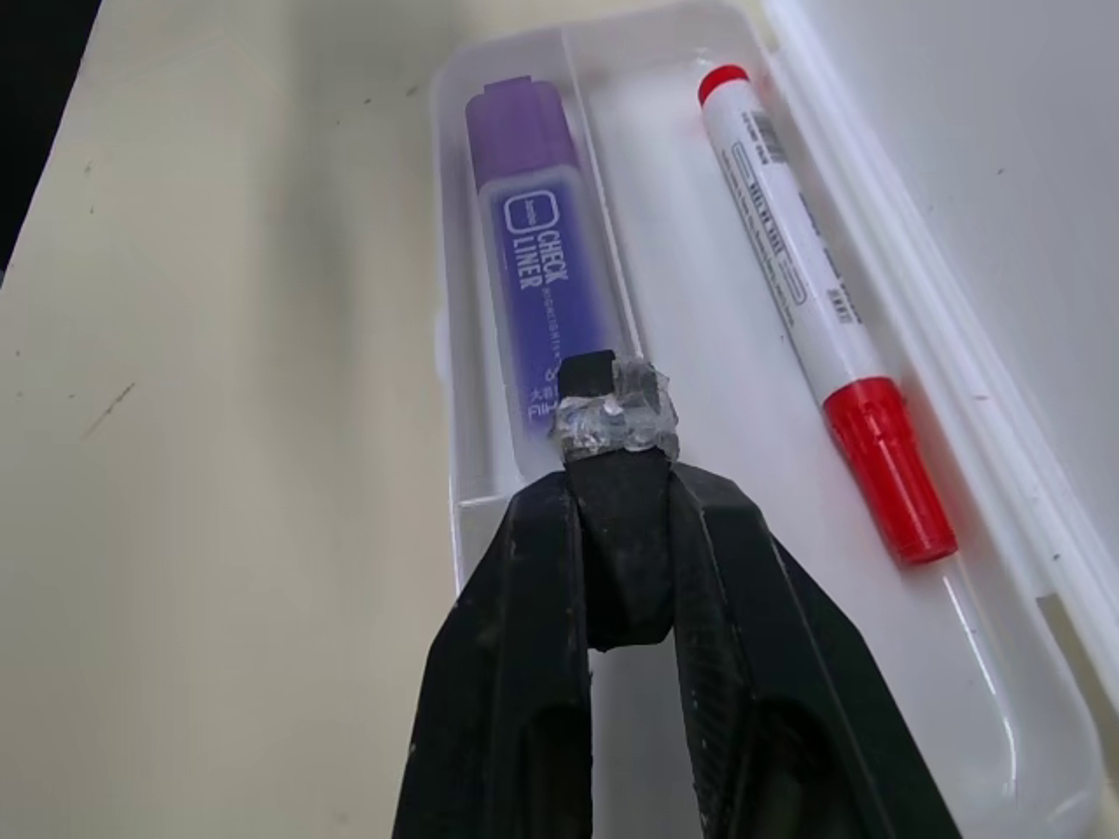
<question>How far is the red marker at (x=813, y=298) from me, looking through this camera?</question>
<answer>146 millimetres</answer>
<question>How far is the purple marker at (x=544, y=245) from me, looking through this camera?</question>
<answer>147 millimetres</answer>
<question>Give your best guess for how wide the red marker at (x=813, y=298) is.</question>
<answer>14 millimetres</answer>
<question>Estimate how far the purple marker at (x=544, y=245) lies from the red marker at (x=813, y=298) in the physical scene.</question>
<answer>58 millimetres</answer>
